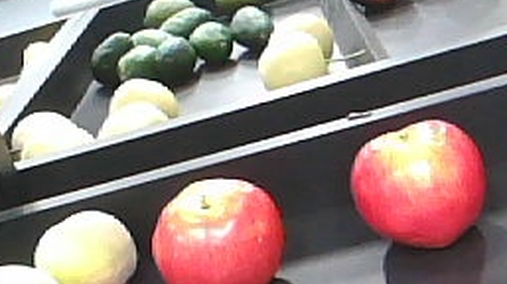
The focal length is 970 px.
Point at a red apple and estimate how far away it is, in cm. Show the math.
Position in the image: (217, 245)
Opposite edges: (161, 269), (279, 210)
Size in pixels = sqrt((279 - 161)^2 + (269 - 210)^2) = 132 px
True size: about 9.7 cm
Depth = focal length * true size / size in pixels = 970 * 9.7 / 132 = 71.3 cm
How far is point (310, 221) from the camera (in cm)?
82.3
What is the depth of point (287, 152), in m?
0.81
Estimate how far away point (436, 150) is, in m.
0.69
